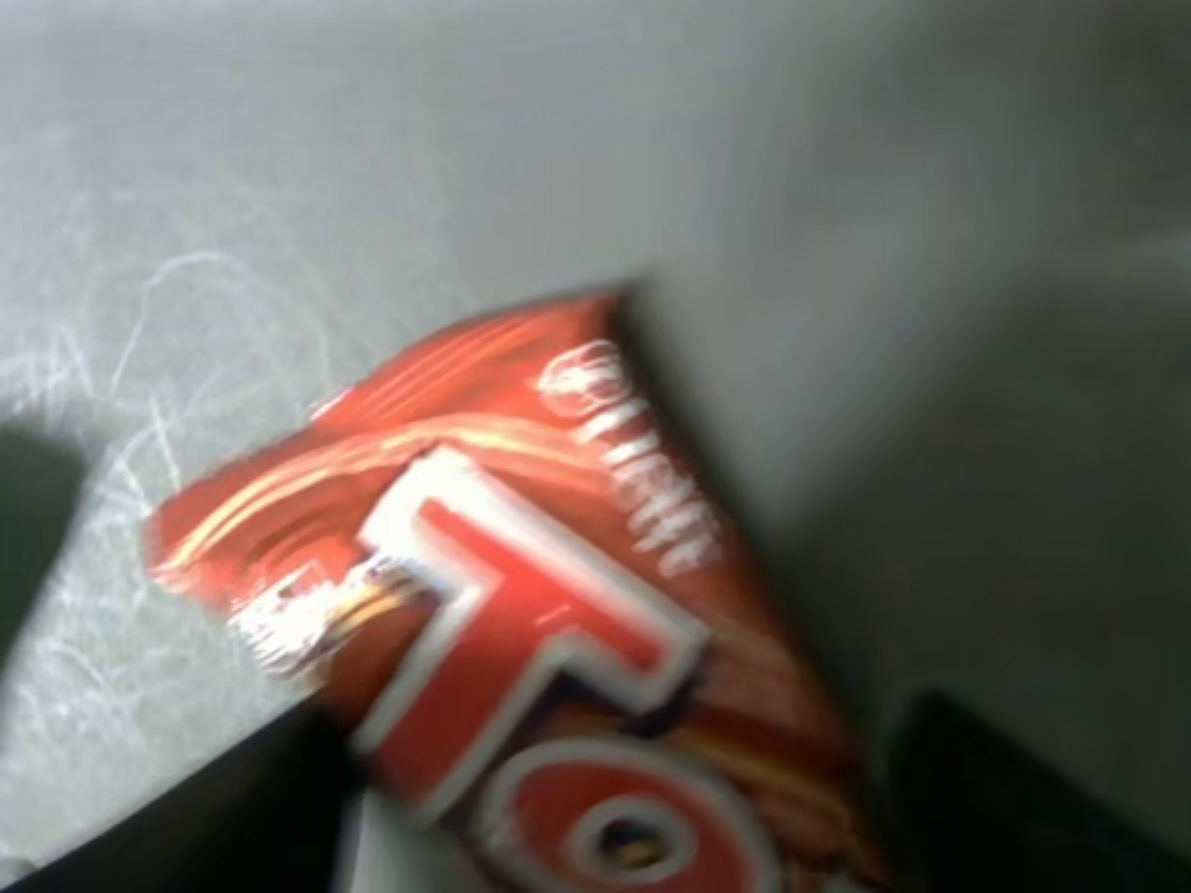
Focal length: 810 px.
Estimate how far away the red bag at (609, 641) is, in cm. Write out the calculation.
Actual span ~ 4.7 cm
Endpoints: (362, 775), (757, 561)
Apparent span = sqrt((757 - 362)**2 + (775 - 561)**2) = 449 px
Distance from the camera = focal length * actual span / apparent span = 810 * 4.7 / 449 = 8.5 cm
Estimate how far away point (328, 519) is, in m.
0.079
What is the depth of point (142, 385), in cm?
8.9
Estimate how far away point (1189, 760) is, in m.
0.107
